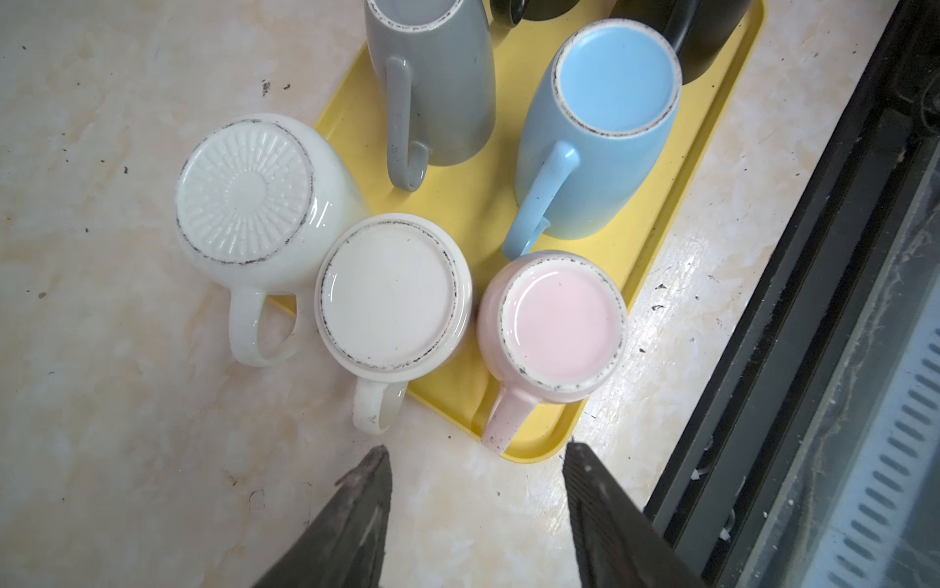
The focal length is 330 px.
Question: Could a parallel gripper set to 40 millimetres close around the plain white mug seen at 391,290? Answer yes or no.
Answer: no

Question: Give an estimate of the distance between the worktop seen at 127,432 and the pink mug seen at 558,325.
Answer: 326 millimetres

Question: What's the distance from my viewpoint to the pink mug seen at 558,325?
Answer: 134 millimetres

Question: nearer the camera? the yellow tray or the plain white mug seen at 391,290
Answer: the plain white mug

